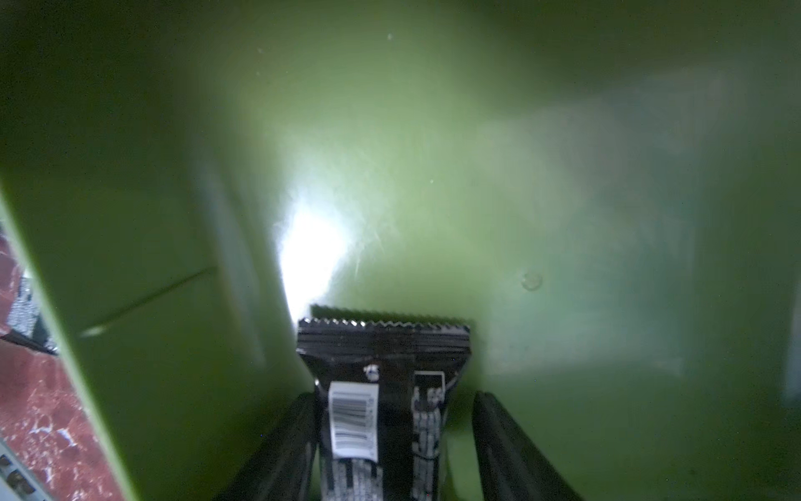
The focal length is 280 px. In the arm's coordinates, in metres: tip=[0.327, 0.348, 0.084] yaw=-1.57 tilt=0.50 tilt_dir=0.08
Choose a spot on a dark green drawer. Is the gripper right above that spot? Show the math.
Dark green drawer: at (563, 216)
Going straight down, the gripper lands at: (395, 407)
Gap right in the image: about 0.050 m
Gap up in the image: about 0.059 m
Image right, in the arm's axes = (cos(yaw), sin(yaw)) = (cos(-1.57), sin(-1.57)) = (0.001, -1.000)
Image up, in the arm's axes = (-sin(yaw), cos(yaw)) = (1.000, 0.001)
Move = gap right * image right + gap up * image up = 0.050 * (0.001, -1.000) + 0.059 * (1.000, 0.001) = (0.059, -0.050) m
New position = tip + move = (0.327, 0.348) + (0.059, -0.050) = (0.386, 0.298) m
Distance to move = sqrt(0.059^2 + (-0.050)^2) = 0.077 m
Lined up (within 0.02 m)? 0.077 >= 0.02, so no
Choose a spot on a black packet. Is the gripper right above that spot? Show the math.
Black packet: at (381, 411)
Going straight down, the gripper lands at: (395, 407)
Gap right in the image: about -0.004 m
Gap up in the image: about 0.005 m
Image right, in the arm's axes = (cos(yaw), sin(yaw)) = (cos(-1.57), sin(-1.57)) = (0.001, -1.000)
Image up, in the arm's axes = (-sin(yaw), cos(yaw)) = (1.000, 0.001)
Move = gap right * image right + gap up * image up = -0.004 * (0.001, -1.000) + 0.005 * (1.000, 0.001) = (0.005, 0.004) m
New position = tip + move = (0.327, 0.348) + (0.005, 0.004) = (0.332, 0.352) m
Distance to move = sqrt(0.005^2 + 0.004^2) = 0.006 m
Lined up (within 0.02 m)? 0.006 < 0.02, so yes
